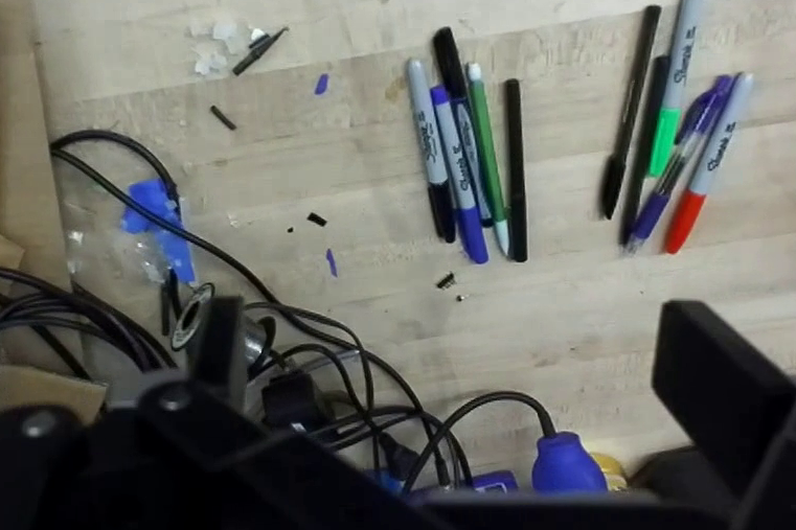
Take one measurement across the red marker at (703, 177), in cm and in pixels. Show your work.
Physical span ≈ 13.2 cm
Endpoints: (669, 252), (750, 74)
Apparent span = √((750 - 669)² + (252 - 74)²) = 196 px
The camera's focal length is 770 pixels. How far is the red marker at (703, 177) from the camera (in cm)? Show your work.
Distance from the camera = focal length · physical span / apparent span = 770 · 13.2 / 196 = 51.9 cm
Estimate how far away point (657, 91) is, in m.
0.50
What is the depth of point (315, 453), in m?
0.10
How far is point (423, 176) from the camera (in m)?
0.53
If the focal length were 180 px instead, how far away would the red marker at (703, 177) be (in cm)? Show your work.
Distance from the camera = focal length · physical span / apparent span = 180 · 13.2 / 196 = 12.1 cm
